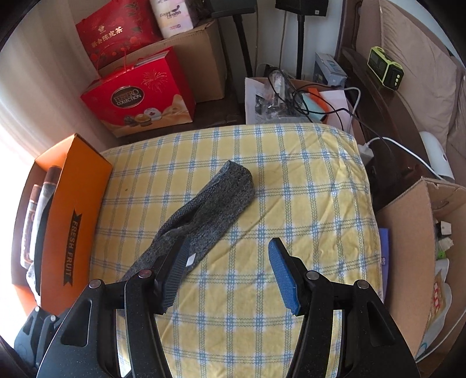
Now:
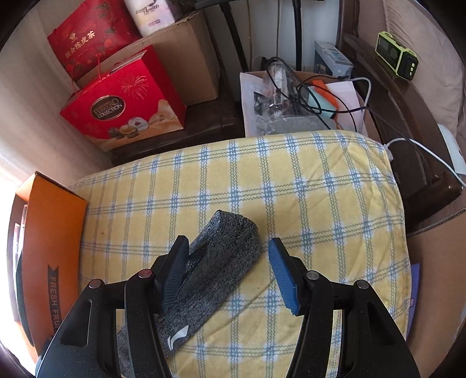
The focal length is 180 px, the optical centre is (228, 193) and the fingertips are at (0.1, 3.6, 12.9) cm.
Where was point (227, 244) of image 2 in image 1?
[231, 183]
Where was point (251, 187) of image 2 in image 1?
[248, 156]
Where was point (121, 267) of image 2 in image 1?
[141, 213]
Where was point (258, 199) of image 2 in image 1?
[253, 163]
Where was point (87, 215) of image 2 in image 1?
[111, 178]
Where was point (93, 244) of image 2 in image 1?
[115, 199]
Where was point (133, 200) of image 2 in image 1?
[157, 163]
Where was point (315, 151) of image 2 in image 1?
[296, 135]
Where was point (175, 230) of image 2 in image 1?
[192, 182]
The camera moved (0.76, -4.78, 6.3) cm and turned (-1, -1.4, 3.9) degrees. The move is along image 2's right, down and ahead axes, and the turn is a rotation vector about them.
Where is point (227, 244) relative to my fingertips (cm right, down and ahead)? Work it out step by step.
Match in image 1: (231, 183)
Lens distortion: small
With the camera's turn undone = (231, 183) rotated by (1, 1.4, -3.9) degrees = (235, 180)
Parallax in y = 180 - 244 = -64 px
Pixels from centre = 180 - 193 = -13 px
Depth = (focal length × move down - pixels from centre × move ahead) / parallax = (180 × (-4.78) - (-13) × 6.3) / (-64) = (-860.4 - (-81.9)) / (-64) = -778.5 / (-64) = 12.2 cm
Right of the camera = (x - centre x) × depth / focal length = (227 - 228) × 12.2 / 180 = -0.1 cm
Down from the camera = (y - centre y) × depth / focal length = (244 - 193) × 12.2 / 180 = 3.5 cm
Offset = (right, down, depth) - fingertips = (-0.1, 3.5, 12.2) - (0.1, 3.6, 12.9) = (-0.2, -0.1, -0.7) cm
Between the fingers? yes
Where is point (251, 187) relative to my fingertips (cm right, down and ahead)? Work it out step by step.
Match in image 1: (248, 156)
Lens distortion: small
With the camera's turn undone = (248, 156) rotated by (1, 1.4, -3.9) degrees = (250, 151)
Parallax in y = 151 - 187 = -36 px
Pixels from centre = 151 - 193 = -42 px
Depth = (focal length × move down - pixels from centre × move ahead) / parallax = (180 × (-4.78) - (-42) × 6.3) / (-36) = (-860.4 - (-264.6)) / (-36) = -595.8 / (-36) = 16.5 cm
Right of the camera = (x - centre x) × depth / focal length = (251 - 228) × 16.5 / 180 = 2.1 cm
Down from the camera = (y - centre y) × depth / focal length = (187 - 193) × 16.5 / 180 = -0.6 cm
Offset = (right, down, depth) - fingertips = (2.1, -0.6, 16.5) - (0.1, 3.6, 12.9) = (2.0, -4.2, 3.6) cm
Between the fingers? no
